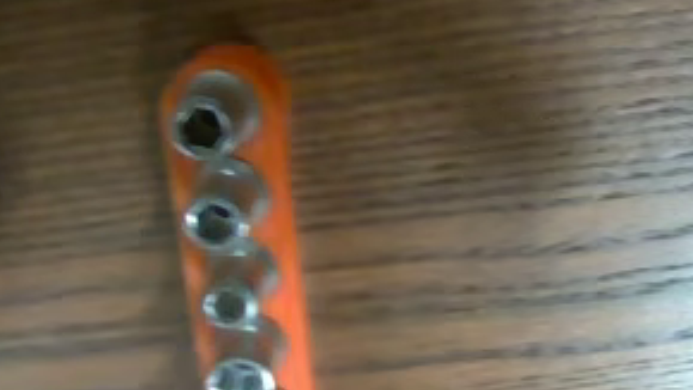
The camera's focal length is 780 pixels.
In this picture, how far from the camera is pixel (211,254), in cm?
About 11.6 cm

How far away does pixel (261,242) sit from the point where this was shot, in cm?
About 11.5 cm

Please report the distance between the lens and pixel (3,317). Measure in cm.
About 13.9 cm

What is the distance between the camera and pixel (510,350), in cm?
About 13.4 cm

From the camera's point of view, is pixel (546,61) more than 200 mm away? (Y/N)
N

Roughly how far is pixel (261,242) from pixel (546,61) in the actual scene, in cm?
About 5.0 cm

